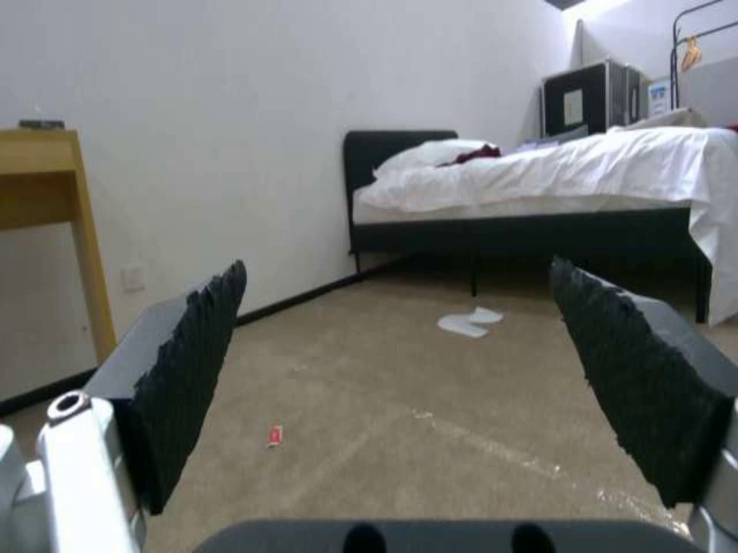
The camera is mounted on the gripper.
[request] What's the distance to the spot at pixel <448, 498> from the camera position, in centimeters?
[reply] Seen from the camera, the spot at pixel <448, 498> lies at a depth of 81.2 cm.
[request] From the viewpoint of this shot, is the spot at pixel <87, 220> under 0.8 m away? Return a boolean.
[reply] False
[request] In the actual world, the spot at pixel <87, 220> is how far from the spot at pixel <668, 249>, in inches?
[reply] The Euclidean distance from the spot at pixel <87, 220> to the spot at pixel <668, 249> measures 84.8 in.
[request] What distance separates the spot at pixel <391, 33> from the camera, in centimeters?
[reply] The spot at pixel <391, 33> appears at a camera distance of 298.7 cm.
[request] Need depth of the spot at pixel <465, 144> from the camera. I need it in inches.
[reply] The spot at pixel <465, 144> is at a depth of 107.1 in.
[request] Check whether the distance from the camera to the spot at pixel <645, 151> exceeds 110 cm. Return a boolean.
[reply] True
